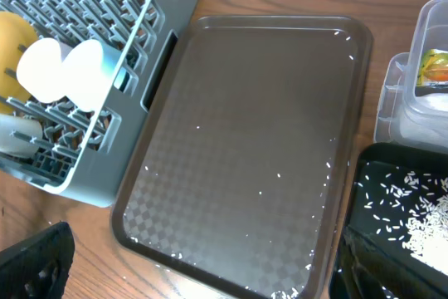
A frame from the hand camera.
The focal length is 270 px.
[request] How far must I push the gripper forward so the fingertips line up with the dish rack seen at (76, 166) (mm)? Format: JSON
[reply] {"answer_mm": 236}
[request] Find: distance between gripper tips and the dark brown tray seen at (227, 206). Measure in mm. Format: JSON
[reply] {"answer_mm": 275}
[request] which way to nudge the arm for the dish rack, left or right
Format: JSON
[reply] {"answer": "left"}
